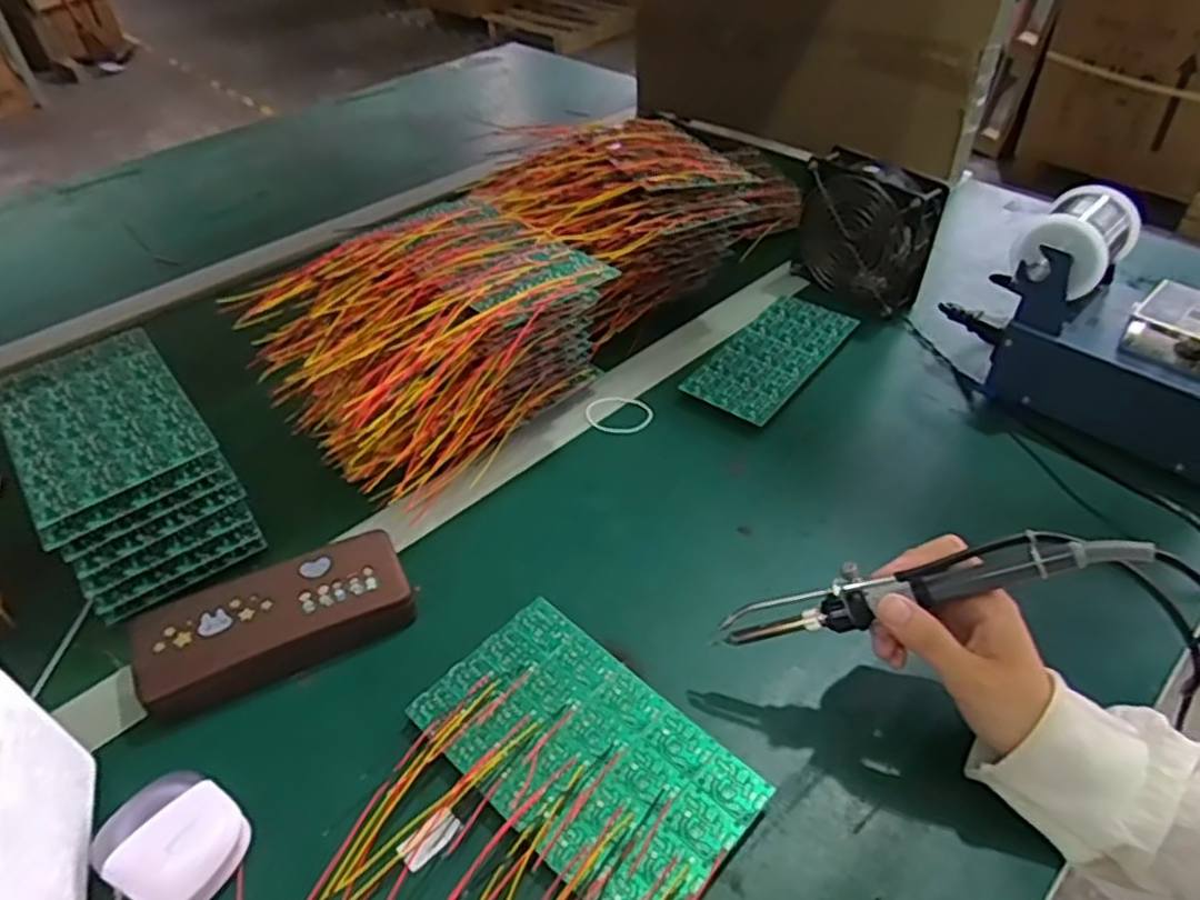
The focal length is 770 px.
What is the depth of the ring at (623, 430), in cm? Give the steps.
Edges: (584, 414), (654, 414)
Physical span parallel to the image plane: about 5.7 cm
Apparent span = 654 - 584 = 70 px
Depth = focal length * physical span / apparent span = 770 * 5.7 / 70 = 62.7 cm
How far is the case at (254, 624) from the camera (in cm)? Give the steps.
Edges: (132, 677), (403, 568)
Physical span parallel to the image plane: about 17.7 cm
Apparent span = sqrt((403 - 132)^2 + (677 - 568)^2) = 292 px
Depth = focal length * physical span / apparent span = 770 * 17.7 / 292 = 46.7 cm
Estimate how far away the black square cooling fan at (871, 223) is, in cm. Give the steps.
Edges: (902, 169), (855, 310)
Physical span parallel to the image plane: about 13.7 cm
Apparent span = sqrt((902 - 855)^2 + (310 - 169)^2) = 149 px
Depth = focal length * physical span / apparent span = 770 * 13.7 / 149 = 70.8 cm
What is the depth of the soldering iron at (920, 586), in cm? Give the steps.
Edges: (724, 639), (1140, 541)
Physical span parallel to the image plane: about 21.3 cm
Apparent span = sqrt((1140 - 724)^2 + (639 - 541)^2) = 427 px
Depth = focal length * physical span / apparent span = 770 * 21.3 / 427 = 38.4 cm
